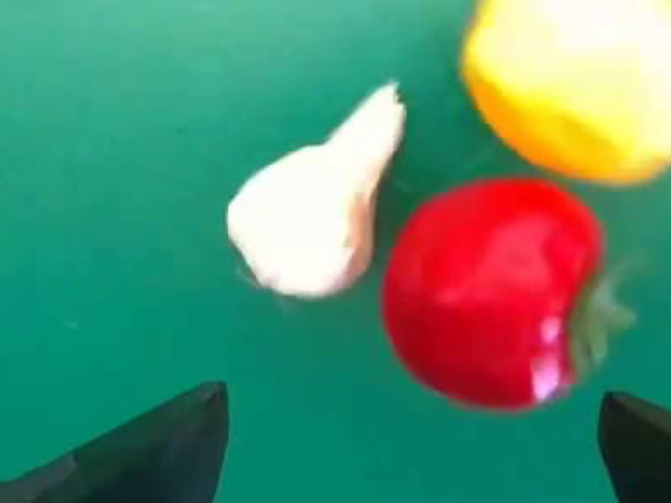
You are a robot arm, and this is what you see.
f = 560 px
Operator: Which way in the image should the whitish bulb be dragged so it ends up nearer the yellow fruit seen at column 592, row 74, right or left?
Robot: right
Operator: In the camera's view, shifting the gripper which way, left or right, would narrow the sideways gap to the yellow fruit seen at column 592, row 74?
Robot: right
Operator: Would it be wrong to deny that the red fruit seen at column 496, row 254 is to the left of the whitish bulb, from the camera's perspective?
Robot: no
